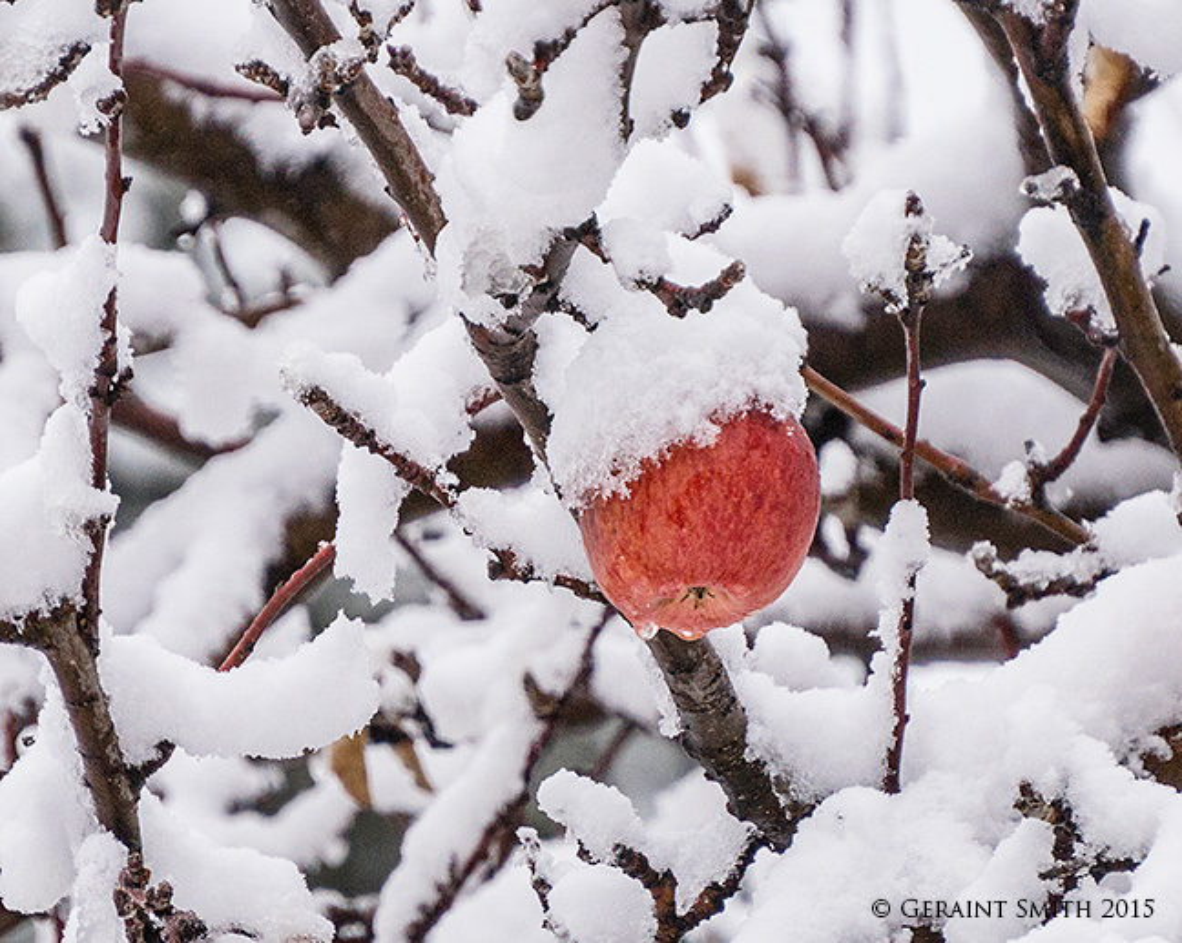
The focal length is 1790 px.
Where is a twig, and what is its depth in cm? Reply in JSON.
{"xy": [905, 484], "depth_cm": 51.4}
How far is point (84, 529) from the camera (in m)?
0.50
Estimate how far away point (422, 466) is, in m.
0.50
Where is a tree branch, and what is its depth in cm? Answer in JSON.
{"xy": [943, 462], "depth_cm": 59.1}
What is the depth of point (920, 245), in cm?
49.7
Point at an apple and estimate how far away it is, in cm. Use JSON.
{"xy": [708, 528], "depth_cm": 49.0}
